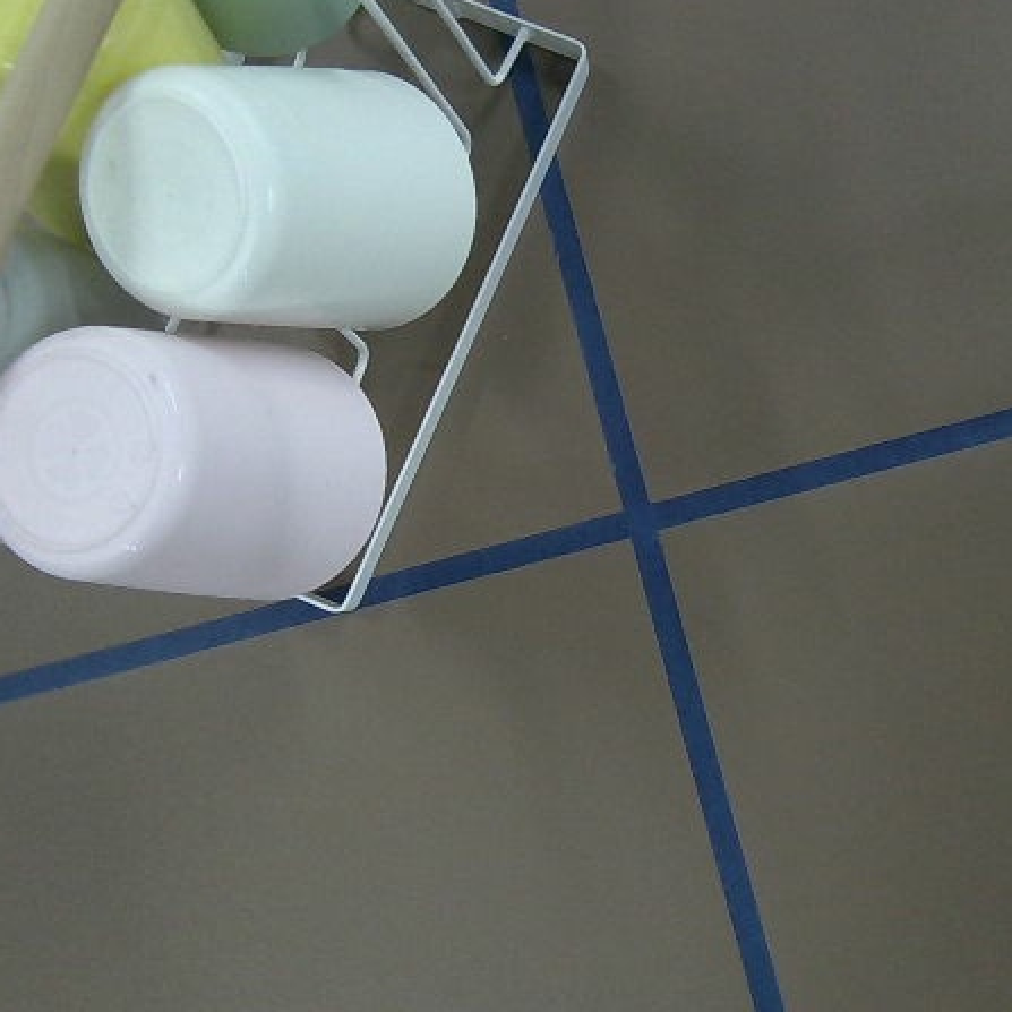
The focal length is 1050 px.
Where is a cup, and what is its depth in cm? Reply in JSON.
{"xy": [252, 195], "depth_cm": 24.0}
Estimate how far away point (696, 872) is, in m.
0.372
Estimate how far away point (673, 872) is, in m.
0.372
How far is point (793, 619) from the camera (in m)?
0.377
